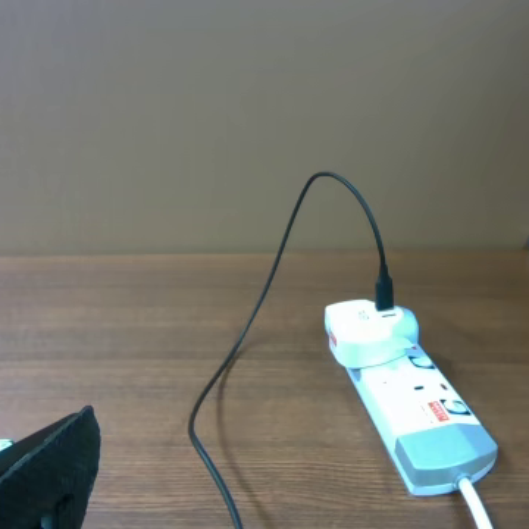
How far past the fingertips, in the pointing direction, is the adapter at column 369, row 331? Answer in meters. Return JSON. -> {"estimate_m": 0.238}
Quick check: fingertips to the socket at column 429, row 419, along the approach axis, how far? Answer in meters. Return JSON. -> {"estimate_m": 0.176}
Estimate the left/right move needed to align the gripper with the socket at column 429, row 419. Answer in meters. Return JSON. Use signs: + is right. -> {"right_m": 0.067}
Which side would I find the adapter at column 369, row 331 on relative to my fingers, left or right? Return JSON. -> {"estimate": "right"}
